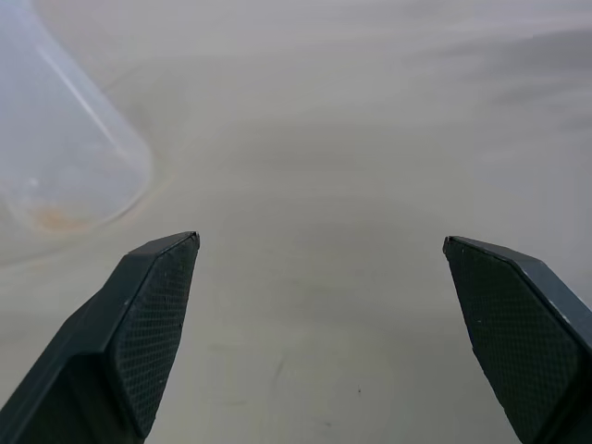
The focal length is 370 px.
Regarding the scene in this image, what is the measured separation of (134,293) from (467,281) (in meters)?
0.08

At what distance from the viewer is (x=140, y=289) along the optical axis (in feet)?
0.21

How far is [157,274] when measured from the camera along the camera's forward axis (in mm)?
73

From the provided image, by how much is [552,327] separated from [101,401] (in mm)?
76

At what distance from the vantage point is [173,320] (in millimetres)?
82

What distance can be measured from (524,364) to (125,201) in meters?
0.23

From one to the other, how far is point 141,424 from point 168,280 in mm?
28

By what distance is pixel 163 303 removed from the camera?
75 mm

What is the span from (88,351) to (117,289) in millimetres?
13

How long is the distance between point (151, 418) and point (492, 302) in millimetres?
74

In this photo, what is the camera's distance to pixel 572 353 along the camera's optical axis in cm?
5.7

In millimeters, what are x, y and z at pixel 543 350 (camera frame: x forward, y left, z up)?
(63, -43, -22)

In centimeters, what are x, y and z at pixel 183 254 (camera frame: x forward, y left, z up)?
(9.0, 2.8, -0.8)

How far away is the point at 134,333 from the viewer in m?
0.06

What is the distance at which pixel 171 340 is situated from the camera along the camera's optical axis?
0.267ft

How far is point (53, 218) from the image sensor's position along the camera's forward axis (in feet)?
0.73

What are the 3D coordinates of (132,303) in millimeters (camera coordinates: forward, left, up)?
(63, 28, -14)

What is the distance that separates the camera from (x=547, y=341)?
2.44 inches
